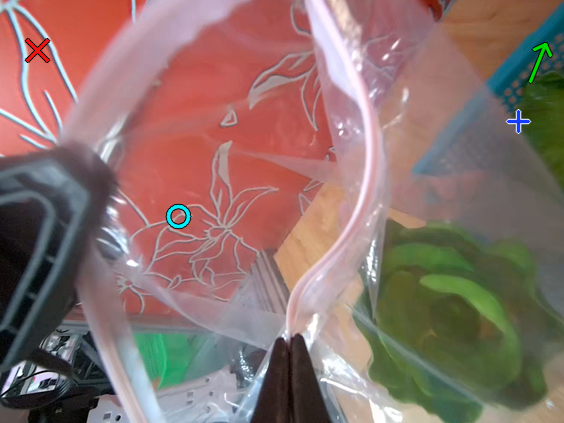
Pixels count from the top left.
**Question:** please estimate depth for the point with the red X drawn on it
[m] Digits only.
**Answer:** 0.349

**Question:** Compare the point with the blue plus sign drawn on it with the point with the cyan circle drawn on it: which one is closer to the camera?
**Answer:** point with the blue plus sign drawn on it

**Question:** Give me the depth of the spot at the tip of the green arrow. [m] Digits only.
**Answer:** 0.262

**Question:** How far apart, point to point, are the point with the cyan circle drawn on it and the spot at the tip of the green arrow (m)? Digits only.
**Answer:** 0.595

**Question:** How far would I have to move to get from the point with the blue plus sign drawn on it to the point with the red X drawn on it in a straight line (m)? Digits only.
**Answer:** 0.606

